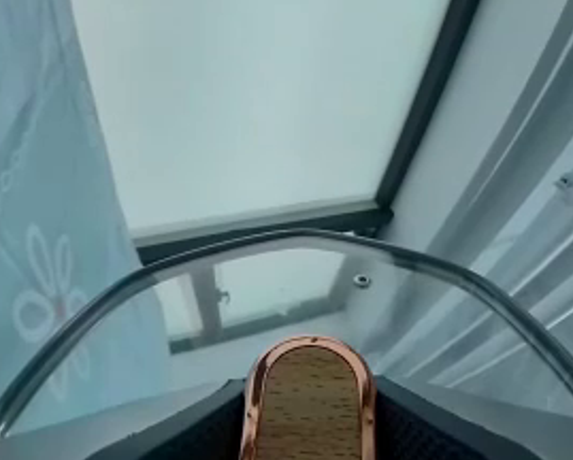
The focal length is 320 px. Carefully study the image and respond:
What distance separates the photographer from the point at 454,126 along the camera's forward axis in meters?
1.049

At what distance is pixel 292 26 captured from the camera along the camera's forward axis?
80.6 cm

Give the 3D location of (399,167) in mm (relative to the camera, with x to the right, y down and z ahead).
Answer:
(486, -272, 1320)

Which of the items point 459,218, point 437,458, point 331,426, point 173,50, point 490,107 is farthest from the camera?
point 459,218

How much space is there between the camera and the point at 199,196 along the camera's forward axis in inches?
45.89

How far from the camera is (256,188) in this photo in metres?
1.229

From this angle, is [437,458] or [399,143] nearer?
[437,458]

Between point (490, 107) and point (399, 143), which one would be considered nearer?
point (490, 107)

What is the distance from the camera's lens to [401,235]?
4.782 ft

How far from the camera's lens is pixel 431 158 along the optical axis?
3.906 feet

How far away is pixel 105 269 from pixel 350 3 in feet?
2.987

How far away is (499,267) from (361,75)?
3.140 ft

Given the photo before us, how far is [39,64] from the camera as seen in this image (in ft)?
0.854

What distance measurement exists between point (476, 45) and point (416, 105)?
0.315 meters

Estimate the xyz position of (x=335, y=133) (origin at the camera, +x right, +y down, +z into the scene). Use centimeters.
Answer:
(17.9, -36.0, 114.8)

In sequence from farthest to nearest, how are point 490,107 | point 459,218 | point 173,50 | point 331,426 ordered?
point 459,218 → point 490,107 → point 173,50 → point 331,426

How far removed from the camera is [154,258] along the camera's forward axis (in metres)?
1.167

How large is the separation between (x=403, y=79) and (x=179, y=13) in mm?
781

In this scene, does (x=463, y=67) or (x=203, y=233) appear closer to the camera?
(x=463, y=67)

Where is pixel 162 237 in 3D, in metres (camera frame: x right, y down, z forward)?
(-0.477, 0.030, 1.209)

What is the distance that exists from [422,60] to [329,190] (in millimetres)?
647

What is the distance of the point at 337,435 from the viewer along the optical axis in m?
0.084

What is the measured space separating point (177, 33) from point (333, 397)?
0.891m
